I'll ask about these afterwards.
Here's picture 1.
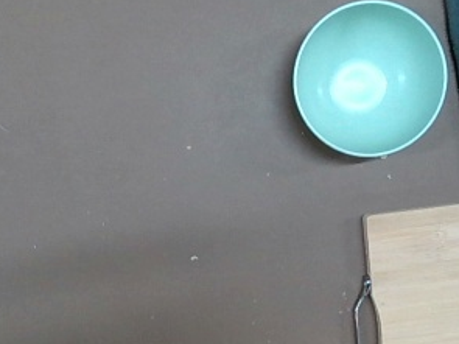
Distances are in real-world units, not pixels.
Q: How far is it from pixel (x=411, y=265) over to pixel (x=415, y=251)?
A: 1.4 centimetres
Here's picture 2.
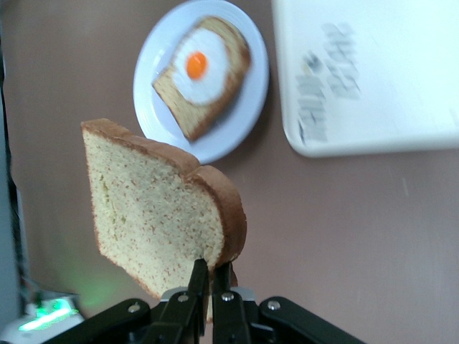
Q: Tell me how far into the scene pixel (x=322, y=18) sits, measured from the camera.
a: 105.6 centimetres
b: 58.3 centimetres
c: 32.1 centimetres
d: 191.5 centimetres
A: c
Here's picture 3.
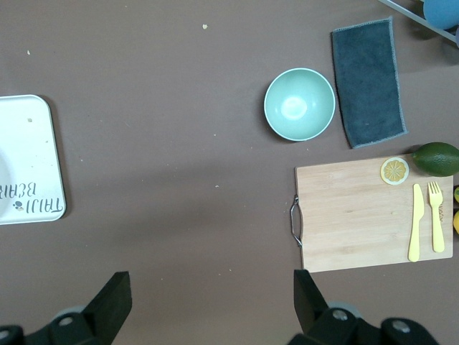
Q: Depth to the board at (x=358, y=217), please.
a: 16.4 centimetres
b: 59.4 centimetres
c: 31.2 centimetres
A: b
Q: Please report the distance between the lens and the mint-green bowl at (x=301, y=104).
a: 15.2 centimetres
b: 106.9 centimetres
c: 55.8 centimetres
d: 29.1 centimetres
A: c
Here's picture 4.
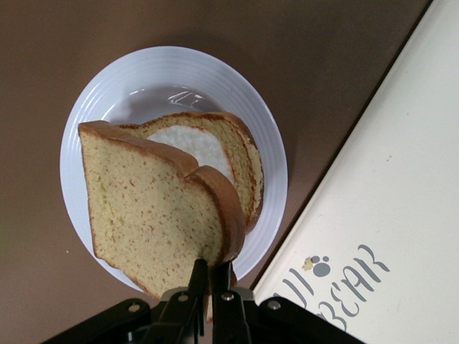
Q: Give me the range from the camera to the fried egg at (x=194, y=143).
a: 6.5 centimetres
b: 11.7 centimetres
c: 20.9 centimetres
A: c
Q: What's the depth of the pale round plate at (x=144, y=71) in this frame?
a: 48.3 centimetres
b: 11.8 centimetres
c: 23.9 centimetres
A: c
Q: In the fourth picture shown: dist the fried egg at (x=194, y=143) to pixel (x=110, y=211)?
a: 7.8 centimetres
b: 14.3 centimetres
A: a
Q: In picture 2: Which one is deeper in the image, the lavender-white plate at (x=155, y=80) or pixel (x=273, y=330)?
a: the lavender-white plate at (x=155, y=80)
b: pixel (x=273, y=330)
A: a
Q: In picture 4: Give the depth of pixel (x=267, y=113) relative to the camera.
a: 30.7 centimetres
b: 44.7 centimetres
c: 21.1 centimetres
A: c
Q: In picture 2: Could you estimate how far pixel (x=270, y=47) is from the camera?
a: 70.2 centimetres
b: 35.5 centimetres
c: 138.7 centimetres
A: b
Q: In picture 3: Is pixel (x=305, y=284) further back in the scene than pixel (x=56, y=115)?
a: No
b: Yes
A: a
